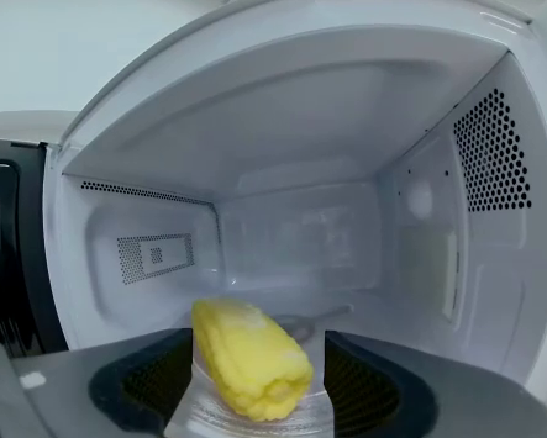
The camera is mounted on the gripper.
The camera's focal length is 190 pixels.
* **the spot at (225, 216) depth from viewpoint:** 0.35 metres
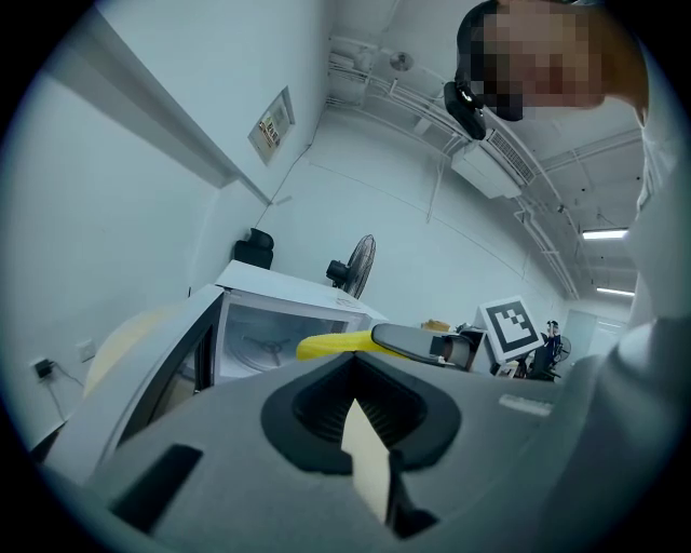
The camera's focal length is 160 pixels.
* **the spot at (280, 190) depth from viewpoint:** 1.60 metres
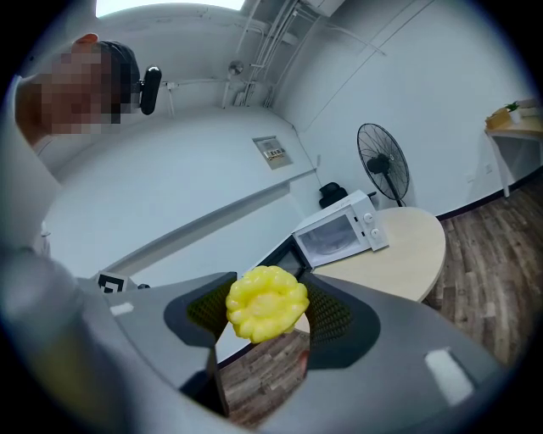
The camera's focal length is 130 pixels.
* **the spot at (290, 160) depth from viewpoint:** 1.81 metres
